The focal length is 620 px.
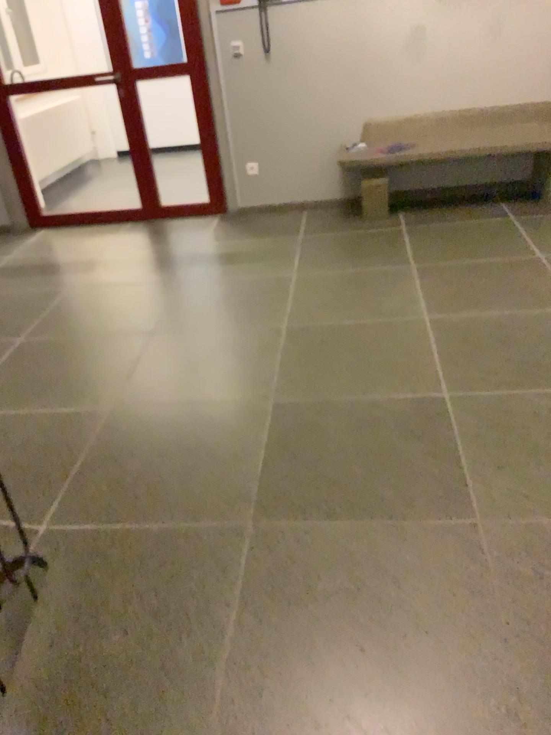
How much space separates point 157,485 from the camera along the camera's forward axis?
2.14 metres

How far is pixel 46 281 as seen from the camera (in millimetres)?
4031

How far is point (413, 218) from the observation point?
4270mm

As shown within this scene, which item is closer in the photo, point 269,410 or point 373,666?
point 373,666

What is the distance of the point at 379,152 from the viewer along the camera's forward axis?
4.16 m

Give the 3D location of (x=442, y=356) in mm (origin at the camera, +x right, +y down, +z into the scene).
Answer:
(722, -15, 2648)

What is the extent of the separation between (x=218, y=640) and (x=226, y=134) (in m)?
3.85

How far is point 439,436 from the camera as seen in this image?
7.15 ft

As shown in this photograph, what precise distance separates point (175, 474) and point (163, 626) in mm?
632

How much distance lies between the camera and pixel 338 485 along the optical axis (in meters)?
2.03

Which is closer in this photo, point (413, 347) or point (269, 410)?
point (269, 410)

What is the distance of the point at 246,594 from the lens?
169cm

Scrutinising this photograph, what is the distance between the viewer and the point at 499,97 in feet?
14.0

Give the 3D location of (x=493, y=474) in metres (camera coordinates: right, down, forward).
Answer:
(0.71, 0.37, 1.98)

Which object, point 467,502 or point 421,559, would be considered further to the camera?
point 467,502

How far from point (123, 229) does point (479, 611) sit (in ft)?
13.1

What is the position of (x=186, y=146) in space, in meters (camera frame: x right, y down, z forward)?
(-0.69, -1.69, 4.87)

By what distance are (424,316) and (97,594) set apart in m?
1.97

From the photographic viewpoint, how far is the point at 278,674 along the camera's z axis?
1473 millimetres

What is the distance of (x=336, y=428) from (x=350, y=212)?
8.66 feet

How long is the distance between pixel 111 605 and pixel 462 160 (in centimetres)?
358

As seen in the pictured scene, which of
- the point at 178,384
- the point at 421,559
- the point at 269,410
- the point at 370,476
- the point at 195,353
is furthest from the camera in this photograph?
the point at 195,353

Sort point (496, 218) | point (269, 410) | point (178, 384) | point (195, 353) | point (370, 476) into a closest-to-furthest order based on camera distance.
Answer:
point (370, 476), point (269, 410), point (178, 384), point (195, 353), point (496, 218)
